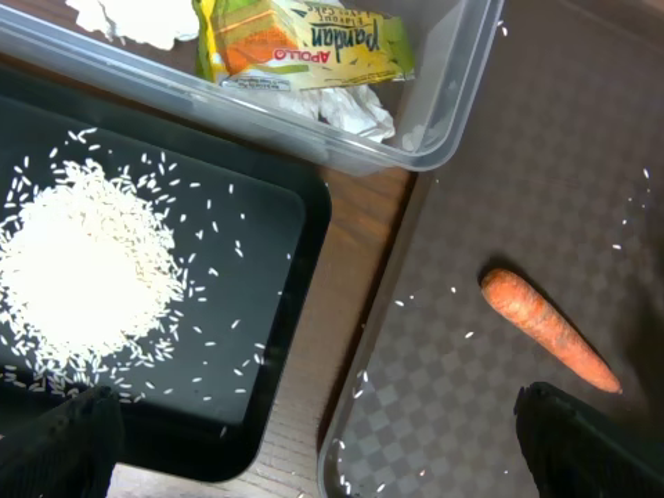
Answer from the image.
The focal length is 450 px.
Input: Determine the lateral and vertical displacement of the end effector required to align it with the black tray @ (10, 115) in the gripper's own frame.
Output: Left by 7.3 in and up by 1.1 in.
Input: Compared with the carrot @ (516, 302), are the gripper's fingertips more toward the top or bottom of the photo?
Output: Bottom.
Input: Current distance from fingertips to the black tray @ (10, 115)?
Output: 11.0 in.
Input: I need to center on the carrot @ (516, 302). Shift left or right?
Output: Right.
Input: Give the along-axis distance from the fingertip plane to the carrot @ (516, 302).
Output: 6.9 in.
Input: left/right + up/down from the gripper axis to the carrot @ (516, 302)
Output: Right by 5.1 in and down by 3.4 in.
